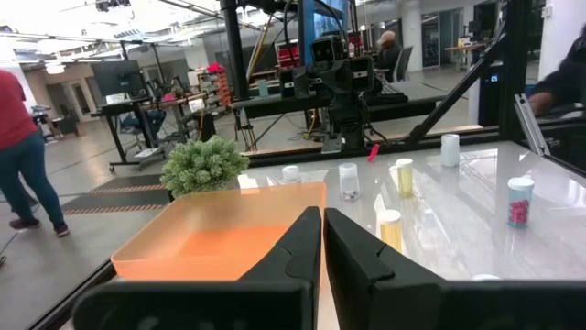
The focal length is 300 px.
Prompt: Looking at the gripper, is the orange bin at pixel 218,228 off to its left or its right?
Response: Left

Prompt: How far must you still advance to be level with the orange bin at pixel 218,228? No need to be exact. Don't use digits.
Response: Thirty-two centimetres

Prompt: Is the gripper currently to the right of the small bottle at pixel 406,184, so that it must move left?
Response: No

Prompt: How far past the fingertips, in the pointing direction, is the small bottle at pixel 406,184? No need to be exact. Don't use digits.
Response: Thirty-four centimetres

